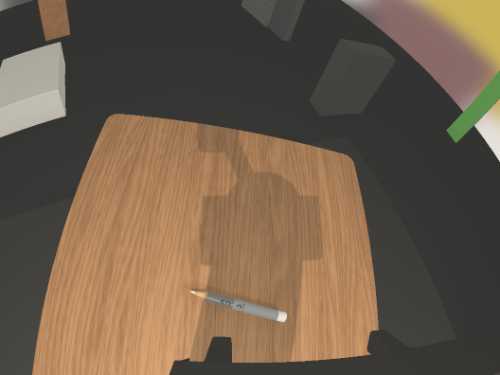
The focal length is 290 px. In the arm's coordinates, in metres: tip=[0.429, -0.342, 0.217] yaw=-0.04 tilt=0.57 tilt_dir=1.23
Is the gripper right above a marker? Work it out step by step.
Marker: pixel (241, 306)
Spot straight below the gripper: (229, 354)
Offset right in the image ≈ 0.011 m
Offset up in the image ≈ 0.054 m
Image right, in the arm's axes = (cos(yaw), sin(yaw)) = (cos(-0.04), sin(-0.04)) = (0.999, -0.040)
Image up, in the arm's axes = (-sin(yaw), cos(yaw)) = (0.040, 0.999)
Move = offset right · image right + offset up · image up = 0.011 · (0.999, -0.040) + 0.054 · (0.040, 0.999) = (0.013, 0.054) m
Target = tip + move = (0.429, -0.342) + (0.013, 0.054) = (0.442, -0.288) m
Distance to move = √(0.013² + 0.054²) = 0.056 m
Lined up (within 0.02 m)? 0.056 ≥ 0.02, so no
